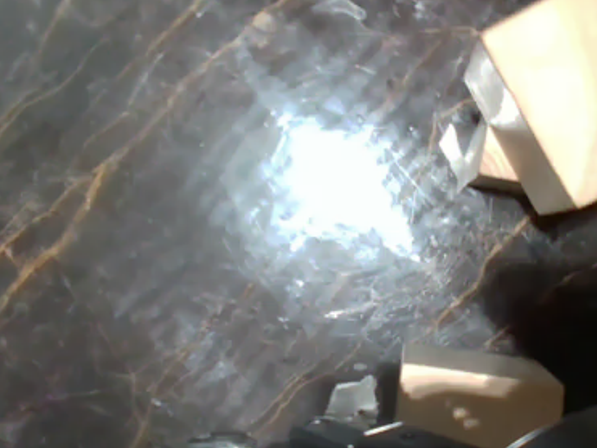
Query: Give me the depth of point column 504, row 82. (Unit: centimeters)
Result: It's roughly 15.7 centimeters from the lens.
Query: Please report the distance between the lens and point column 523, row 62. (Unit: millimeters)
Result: 156 millimeters or so.
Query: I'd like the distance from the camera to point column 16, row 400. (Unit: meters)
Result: Roughly 0.282 meters.
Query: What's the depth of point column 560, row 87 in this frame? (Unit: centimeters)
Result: Roughly 15.4 centimeters from the viewpoint.
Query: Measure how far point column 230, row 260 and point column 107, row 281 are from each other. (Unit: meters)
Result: I'd say 0.046 meters.
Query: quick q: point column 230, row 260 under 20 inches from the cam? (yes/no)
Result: yes
